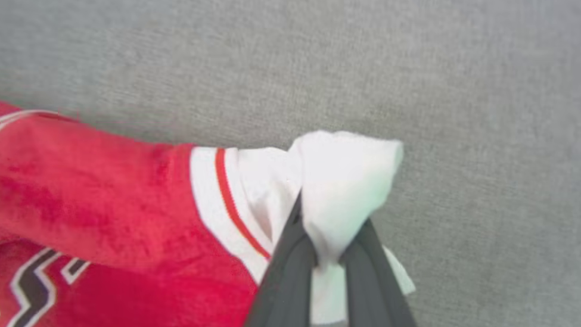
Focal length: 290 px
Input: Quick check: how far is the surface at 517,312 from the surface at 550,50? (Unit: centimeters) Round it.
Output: 16 cm
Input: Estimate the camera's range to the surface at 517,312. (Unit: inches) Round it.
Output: 5 in
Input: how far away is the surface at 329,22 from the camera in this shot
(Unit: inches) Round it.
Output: 7 in
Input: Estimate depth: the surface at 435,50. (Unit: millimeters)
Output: 163 mm
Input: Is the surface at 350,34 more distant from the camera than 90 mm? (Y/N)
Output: Y
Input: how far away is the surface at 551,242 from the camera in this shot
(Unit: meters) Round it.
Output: 0.14 m
